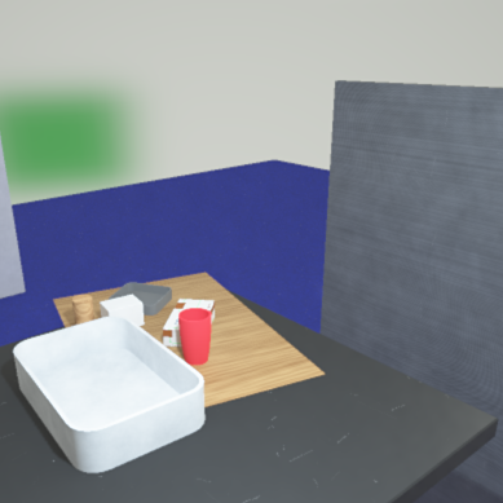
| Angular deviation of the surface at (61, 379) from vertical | 90° |
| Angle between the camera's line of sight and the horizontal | 20° |
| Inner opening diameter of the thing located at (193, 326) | 1.6 inches |
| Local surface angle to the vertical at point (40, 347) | 0° |
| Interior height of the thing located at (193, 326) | 2.8 inches |
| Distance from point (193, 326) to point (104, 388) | 5.8 inches |
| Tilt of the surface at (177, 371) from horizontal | 90° |
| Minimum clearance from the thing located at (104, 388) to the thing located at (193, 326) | 1.7 inches |
